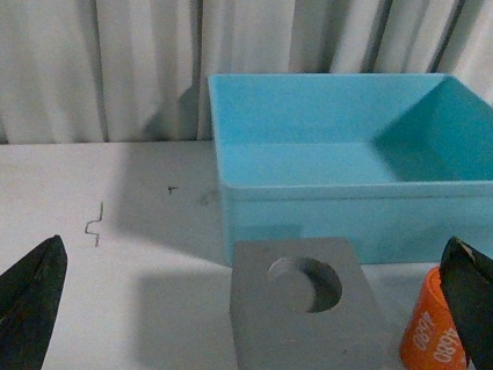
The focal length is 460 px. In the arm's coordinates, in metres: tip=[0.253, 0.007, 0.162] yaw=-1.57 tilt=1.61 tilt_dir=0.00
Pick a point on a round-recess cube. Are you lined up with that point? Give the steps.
Round-recess cube: at (306, 335)
Going straight down, the gripper lands: below the image
Gap right in the image ~ 0.061 m
Gap up in the image ~ 0.114 m
Image right, in the arm's axes = (cos(yaw), sin(yaw)) = (cos(-1.57), sin(-1.57)) = (0.001, -1.000)
Image up, in the arm's axes = (-sin(yaw), cos(yaw)) = (1.000, 0.001)
Move = gap right * image right + gap up * image up = 0.061 * (0.001, -1.000) + 0.114 * (1.000, 0.001) = (0.114, -0.061) m
Target = tip + move = (0.253, 0.007) + (0.114, -0.061) = (0.367, -0.054) m
Length of the move = sqrt(0.114**2 + (-0.061)**2) = 0.129 m
Lined up (within 0.02 m)? 0.129 >= 0.02, so no
